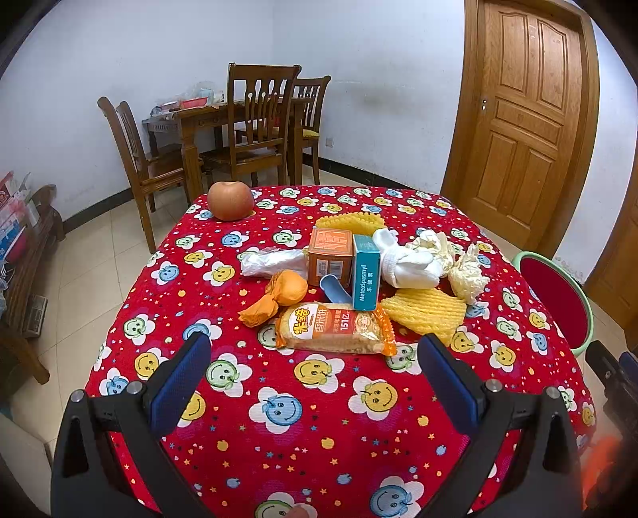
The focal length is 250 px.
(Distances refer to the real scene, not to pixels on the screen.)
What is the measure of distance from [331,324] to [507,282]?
0.273 m

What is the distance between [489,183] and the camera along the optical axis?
1.438 metres

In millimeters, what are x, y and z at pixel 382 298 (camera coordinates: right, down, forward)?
(71, 37, 253)

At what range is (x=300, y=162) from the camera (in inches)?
60.42

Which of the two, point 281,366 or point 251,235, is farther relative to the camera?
point 251,235

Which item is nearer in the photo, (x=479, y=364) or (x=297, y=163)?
(x=479, y=364)

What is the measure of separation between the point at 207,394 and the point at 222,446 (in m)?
0.045

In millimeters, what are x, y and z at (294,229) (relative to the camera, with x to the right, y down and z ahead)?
(-32, -50, 355)

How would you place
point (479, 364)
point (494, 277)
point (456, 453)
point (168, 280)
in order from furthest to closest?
point (494, 277), point (168, 280), point (479, 364), point (456, 453)

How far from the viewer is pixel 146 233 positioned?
113.6 cm

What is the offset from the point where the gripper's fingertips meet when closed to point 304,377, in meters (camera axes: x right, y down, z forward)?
(-0.009, 0.054, 0.046)

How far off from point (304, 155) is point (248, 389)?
2.498 metres

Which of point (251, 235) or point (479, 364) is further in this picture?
point (251, 235)

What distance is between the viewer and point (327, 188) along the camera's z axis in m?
0.481

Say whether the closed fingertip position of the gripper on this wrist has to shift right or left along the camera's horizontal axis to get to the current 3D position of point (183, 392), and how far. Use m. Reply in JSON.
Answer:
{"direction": "left", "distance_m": 0.050}

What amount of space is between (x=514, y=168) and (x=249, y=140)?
1.764 metres

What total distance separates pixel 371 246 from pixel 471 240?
27.3cm

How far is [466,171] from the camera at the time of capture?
153.2 centimetres

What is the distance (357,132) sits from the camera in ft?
6.093

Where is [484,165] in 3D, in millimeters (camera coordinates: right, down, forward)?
(1247, -729, 1406)

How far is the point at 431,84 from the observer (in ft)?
3.986

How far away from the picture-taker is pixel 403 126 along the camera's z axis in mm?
1549

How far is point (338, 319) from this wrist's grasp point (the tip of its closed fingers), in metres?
0.068

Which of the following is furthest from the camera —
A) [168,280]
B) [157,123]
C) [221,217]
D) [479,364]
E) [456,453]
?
[157,123]

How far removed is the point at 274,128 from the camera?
122.1cm

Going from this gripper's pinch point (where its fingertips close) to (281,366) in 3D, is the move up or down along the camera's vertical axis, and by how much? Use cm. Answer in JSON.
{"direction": "down", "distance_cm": 4.8}

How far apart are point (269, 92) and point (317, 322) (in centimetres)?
123.4
